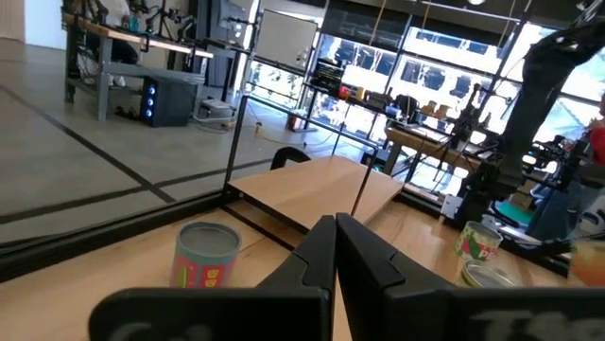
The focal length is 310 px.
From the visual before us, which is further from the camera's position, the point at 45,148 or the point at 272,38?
the point at 272,38

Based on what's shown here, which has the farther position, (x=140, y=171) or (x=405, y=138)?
(x=140, y=171)

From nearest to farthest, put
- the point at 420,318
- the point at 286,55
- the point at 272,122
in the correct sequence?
the point at 420,318
the point at 286,55
the point at 272,122

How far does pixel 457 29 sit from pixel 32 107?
467.2cm

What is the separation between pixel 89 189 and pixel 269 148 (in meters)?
2.132

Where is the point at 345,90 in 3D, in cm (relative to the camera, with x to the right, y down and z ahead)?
(55.8, -116.2, 427.6)

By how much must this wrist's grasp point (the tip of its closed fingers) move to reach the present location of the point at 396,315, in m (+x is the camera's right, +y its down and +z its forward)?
(0.006, 0.005, -0.057)

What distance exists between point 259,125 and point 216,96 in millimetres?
808

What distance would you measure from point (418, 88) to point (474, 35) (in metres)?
0.866

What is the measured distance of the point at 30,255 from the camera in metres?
0.279

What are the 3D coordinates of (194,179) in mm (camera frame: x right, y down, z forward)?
(-892, 45, 2451)

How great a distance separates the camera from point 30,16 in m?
4.084

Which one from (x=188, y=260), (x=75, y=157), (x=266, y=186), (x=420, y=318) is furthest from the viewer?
(x=75, y=157)

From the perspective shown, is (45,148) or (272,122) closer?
(45,148)

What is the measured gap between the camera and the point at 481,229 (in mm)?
573

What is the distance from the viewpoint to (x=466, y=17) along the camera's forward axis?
3697mm

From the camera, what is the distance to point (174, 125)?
11.587 ft

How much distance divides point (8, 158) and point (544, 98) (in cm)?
276.1

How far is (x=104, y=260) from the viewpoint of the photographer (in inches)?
12.50

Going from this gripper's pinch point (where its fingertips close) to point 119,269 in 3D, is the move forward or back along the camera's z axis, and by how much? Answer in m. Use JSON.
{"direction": "forward", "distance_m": 0.203}

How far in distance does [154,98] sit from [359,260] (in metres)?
3.623

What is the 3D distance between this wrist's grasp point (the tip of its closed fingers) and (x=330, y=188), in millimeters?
471

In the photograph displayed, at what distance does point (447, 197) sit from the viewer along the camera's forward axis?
803 millimetres

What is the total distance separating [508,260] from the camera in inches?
24.37

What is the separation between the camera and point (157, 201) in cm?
202.1

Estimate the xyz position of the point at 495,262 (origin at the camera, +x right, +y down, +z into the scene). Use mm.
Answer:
(371, 173, 592)

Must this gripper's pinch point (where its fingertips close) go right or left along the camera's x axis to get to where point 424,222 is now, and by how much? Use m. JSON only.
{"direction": "right", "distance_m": 0.257}
